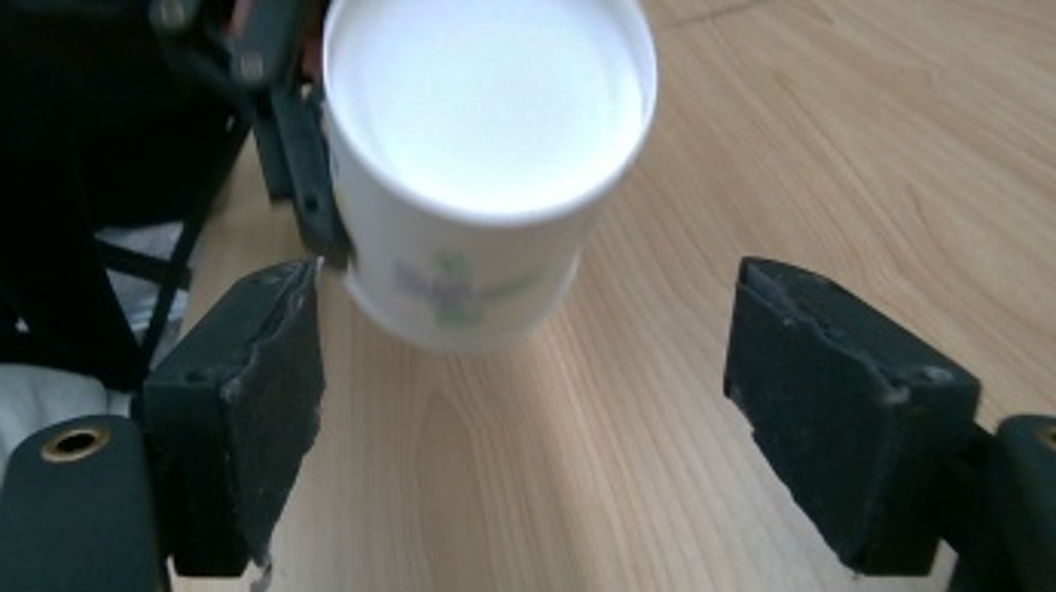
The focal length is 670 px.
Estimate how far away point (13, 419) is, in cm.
31.9
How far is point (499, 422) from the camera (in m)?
0.256
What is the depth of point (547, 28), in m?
0.113
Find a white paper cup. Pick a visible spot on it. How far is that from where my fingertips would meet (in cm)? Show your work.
Where the fingertips would meet: at (524, 307), depth ≈ 11.2 cm
White paper cup: at (492, 62), depth ≈ 11.1 cm
Ahead = object depth − fingertip depth = 11.1 − 11.2 = -0.1 cm
Right of the fingertips ≈ -0.5 cm
Down from the fingertips ≈ -4.1 cm
Distance = √(ahead² + right² + down²) = √((-0.1)² + (-0.5)² + (-4.1)²) = 4.1 cm
